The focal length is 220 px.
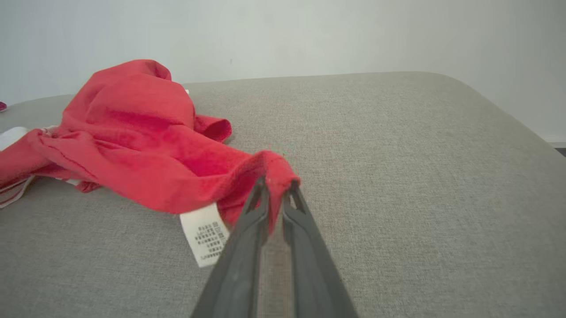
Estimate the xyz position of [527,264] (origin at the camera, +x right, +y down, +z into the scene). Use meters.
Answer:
(0.160, 0.059, 0.135)

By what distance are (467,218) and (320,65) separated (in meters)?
0.50

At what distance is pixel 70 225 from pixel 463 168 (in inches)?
14.18

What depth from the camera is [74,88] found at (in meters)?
0.63

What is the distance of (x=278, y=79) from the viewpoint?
15.75 inches

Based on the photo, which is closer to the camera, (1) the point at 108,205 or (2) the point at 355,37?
(1) the point at 108,205

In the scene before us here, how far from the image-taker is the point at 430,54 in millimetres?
513

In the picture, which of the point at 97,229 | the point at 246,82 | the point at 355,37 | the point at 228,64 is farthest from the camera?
the point at 228,64

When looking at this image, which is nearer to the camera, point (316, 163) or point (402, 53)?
point (316, 163)

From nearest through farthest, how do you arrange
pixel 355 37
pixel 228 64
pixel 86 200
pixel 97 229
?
pixel 97 229 < pixel 86 200 < pixel 355 37 < pixel 228 64

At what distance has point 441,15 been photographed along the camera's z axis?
46.3 centimetres

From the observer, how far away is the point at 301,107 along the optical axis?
292 mm

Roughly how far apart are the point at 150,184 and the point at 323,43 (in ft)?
1.74

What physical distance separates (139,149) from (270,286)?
15.9 centimetres

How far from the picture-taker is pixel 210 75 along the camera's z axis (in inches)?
23.07

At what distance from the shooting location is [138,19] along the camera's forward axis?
1.670ft

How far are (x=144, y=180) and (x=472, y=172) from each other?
27.2 centimetres

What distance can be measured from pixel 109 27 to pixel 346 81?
2.014 feet

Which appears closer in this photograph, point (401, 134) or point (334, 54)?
point (401, 134)

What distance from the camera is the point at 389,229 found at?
16.2 centimetres

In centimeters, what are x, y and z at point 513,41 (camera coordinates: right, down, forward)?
(53.3, -31.8, 47.4)

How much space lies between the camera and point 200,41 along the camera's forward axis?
53.5 cm

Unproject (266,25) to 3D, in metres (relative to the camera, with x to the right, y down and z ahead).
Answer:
(-0.045, -0.356, 0.503)
